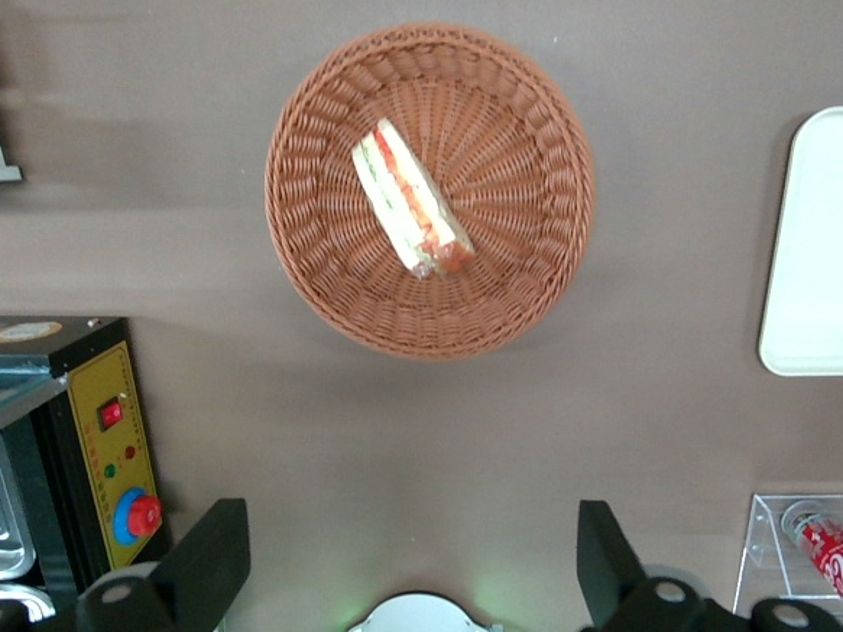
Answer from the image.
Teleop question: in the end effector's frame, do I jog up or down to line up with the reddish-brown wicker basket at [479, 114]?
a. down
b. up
b

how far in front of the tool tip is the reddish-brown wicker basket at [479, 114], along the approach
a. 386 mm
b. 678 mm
a

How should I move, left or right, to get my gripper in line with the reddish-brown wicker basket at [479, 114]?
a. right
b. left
a

